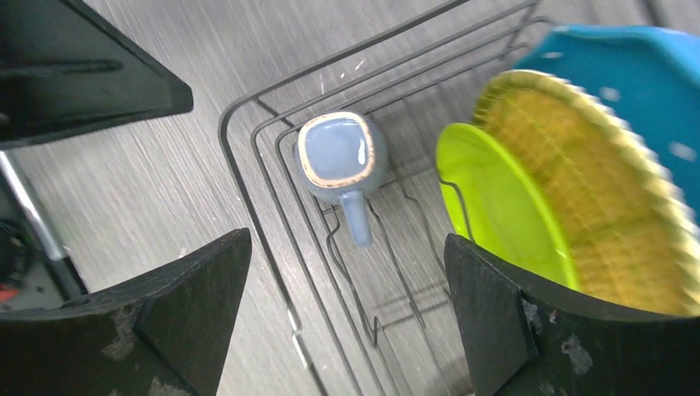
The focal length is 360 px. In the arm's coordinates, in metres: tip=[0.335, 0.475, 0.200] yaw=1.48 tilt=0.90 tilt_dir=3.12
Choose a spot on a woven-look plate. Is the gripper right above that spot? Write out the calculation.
Woven-look plate: at (595, 190)
Where the gripper would land: (357, 227)
Gap right in the picture ≈ 0.121 m
Gap up in the picture ≈ 0.022 m
Picture right, in the arm's axes = (cos(yaw), sin(yaw)) = (cos(1.48), sin(1.48)) = (0.091, 0.996)
Picture up, in the arm's axes = (-sin(yaw), cos(yaw)) = (-0.996, 0.091)
Move = gap right × picture right + gap up × picture up = 0.121 × (0.091, 0.996) + 0.022 × (-0.996, 0.091) = (-0.011, 0.123) m
New position = tip + move = (0.335, 0.475) + (-0.011, 0.123) = (0.324, 0.598) m
Length of the move = √((-0.011)² + 0.123²) = 0.123 m
Lined up (within 0.02 m)? 0.123 ≥ 0.02, so no
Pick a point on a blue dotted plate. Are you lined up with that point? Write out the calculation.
Blue dotted plate: at (628, 74)
Where the gripper would land: (357, 227)
Gap right in the picture ≈ 0.129 m
Gap up in the picture ≈ 0.075 m
Picture right, in the arm's axes = (cos(yaw), sin(yaw)) = (cos(1.48), sin(1.48)) = (0.091, 0.996)
Picture up, in the arm's axes = (-sin(yaw), cos(yaw)) = (-0.996, 0.091)
Move = gap right × picture right + gap up × picture up = 0.129 × (0.091, 0.996) + 0.075 × (-0.996, 0.091) = (-0.063, 0.135) m
New position = tip + move = (0.335, 0.475) + (-0.063, 0.135) = (0.272, 0.610) m
Length of the move = √((-0.063)² + 0.135²) = 0.149 m
Lined up (within 0.02 m)? 0.149 ≥ 0.02, so no
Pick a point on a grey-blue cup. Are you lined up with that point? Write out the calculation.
Grey-blue cup: at (337, 152)
Where the gripper would land: (357, 227)
Gap right in the picture ≈ -0.010 m
Gap up in the picture ≈ 0.044 m
Picture right, in the arm's axes = (cos(yaw), sin(yaw)) = (cos(1.48), sin(1.48)) = (0.091, 0.996)
Picture up, in the arm's axes = (-sin(yaw), cos(yaw)) = (-0.996, 0.091)
Move = gap right × picture right + gap up × picture up = -0.010 × (0.091, 0.996) + 0.044 × (-0.996, 0.091) = (-0.045, -0.006) m
New position = tip + move = (0.335, 0.475) + (-0.045, -0.006) = (0.290, 0.469) m
Length of the move = √((-0.045)² + (-0.006)²) = 0.045 m
Lined up (within 0.02 m)? 0.045 ≥ 0.02, so no
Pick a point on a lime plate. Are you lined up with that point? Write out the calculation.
Lime plate: at (495, 207)
Where the gripper would land: (357, 227)
Gap right in the picture ≈ 0.087 m
Gap up in the picture ≈ 0.013 m
Picture right, in the arm's axes = (cos(yaw), sin(yaw)) = (cos(1.48), sin(1.48)) = (0.091, 0.996)
Picture up, in the arm's axes = (-sin(yaw), cos(yaw)) = (-0.996, 0.091)
Move = gap right × picture right + gap up × picture up = 0.087 × (0.091, 0.996) + 0.013 × (-0.996, 0.091) = (-0.005, 0.088) m
New position = tip + move = (0.335, 0.475) + (-0.005, 0.088) = (0.330, 0.563) m
Length of the move = √((-0.005)² + 0.088²) = 0.088 m
Lined up (within 0.02 m)? 0.088 ≥ 0.02, so no
